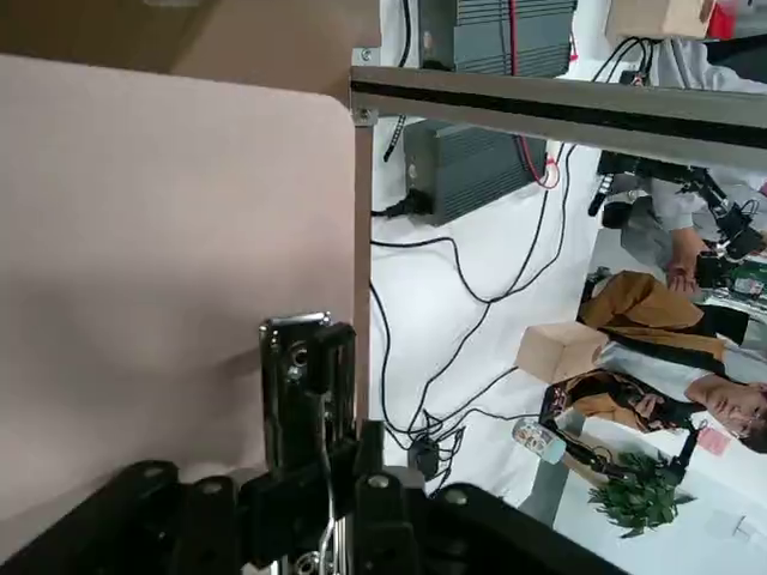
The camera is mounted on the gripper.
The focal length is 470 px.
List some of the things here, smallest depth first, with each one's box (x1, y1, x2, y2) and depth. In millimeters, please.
gray metal power supply: [403, 0, 576, 225]; 577 mm
cardboard box: [515, 322, 609, 383]; 964 mm

